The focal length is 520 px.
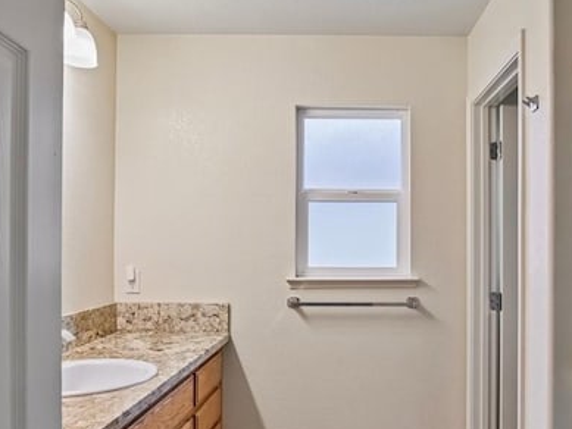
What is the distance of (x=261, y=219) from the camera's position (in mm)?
2621

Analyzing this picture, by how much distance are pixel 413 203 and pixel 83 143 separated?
1560 millimetres

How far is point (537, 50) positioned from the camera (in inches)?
62.8

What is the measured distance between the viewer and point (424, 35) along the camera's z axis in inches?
101

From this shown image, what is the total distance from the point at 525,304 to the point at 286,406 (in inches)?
54.0

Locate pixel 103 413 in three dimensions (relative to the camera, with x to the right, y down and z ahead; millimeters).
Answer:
(-470, 522, 1391)

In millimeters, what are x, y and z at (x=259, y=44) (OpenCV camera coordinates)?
(-124, -853, 2660)

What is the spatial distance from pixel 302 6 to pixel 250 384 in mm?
1803

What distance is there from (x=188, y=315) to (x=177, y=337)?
0.46 feet

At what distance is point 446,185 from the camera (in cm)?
253

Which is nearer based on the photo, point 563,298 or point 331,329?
point 563,298

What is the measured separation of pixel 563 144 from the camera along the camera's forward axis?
1471 millimetres

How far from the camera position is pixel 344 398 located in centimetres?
253

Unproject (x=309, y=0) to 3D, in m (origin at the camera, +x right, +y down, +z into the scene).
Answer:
(0.11, -0.92, 2.27)

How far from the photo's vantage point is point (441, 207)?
2526mm

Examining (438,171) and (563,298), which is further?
(438,171)

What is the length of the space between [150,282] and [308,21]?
1.49 metres

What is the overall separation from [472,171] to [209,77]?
1.39 metres

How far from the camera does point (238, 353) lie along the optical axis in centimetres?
259

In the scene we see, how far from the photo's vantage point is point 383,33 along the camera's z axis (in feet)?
8.37
